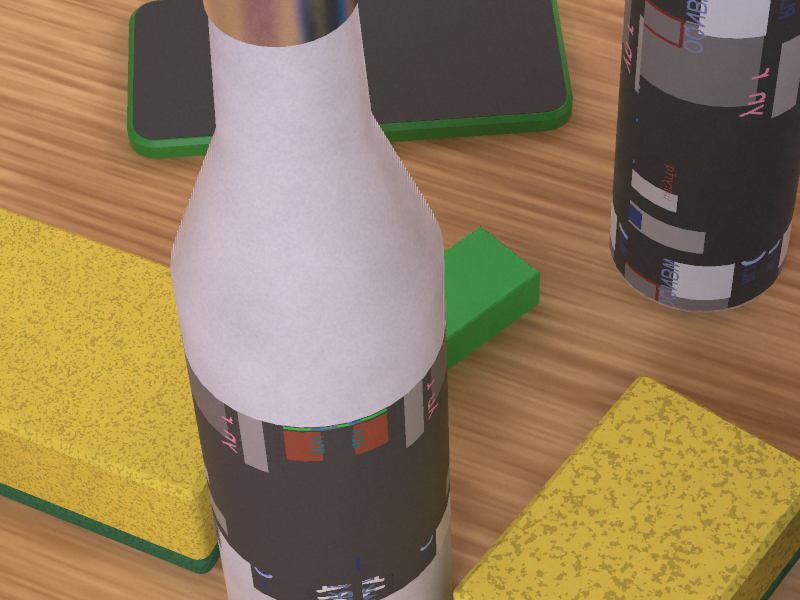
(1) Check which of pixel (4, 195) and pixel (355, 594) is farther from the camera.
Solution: Pixel (4, 195).
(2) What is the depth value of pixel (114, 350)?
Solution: 22.7 in.
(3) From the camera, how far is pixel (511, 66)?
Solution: 27.0 in.
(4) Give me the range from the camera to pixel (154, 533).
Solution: 22.4 in.
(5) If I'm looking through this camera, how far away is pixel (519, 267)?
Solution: 24.5 in.
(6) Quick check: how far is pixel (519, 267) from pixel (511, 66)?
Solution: 3.6 in.
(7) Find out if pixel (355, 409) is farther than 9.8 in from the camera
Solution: Yes.
